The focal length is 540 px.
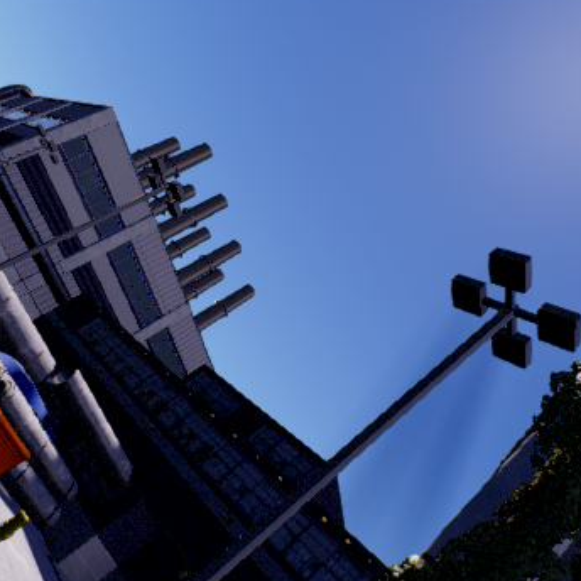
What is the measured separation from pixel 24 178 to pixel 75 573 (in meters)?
23.7

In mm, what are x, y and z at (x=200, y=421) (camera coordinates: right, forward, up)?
(-3937, 23105, -5550)

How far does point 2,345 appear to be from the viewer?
23.4m

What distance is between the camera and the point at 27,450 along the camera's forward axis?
1712 centimetres

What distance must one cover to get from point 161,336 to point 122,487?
75.1 feet

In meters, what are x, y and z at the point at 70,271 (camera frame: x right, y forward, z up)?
(-15.27, 36.49, 1.38)

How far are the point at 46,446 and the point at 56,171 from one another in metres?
20.8

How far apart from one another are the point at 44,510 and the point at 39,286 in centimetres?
1975

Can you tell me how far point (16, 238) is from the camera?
33.8 metres

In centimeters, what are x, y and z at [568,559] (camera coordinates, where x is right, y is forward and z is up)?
(329, 672, -320)

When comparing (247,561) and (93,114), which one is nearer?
(247,561)

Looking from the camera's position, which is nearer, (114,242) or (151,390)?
(151,390)

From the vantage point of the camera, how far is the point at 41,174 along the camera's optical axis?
33542mm

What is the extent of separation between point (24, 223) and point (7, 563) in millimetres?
24615

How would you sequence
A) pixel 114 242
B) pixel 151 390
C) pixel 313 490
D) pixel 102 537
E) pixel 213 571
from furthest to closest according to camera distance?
pixel 114 242
pixel 151 390
pixel 102 537
pixel 313 490
pixel 213 571

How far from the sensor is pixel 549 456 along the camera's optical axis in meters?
7.30

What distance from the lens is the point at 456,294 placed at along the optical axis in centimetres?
1103

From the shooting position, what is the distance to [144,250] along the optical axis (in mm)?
39788

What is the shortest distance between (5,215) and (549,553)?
34.7m

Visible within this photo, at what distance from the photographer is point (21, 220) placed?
106 feet

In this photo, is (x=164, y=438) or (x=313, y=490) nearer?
(x=313, y=490)

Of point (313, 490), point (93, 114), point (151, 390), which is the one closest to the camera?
point (313, 490)

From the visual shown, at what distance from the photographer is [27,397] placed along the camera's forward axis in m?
21.3
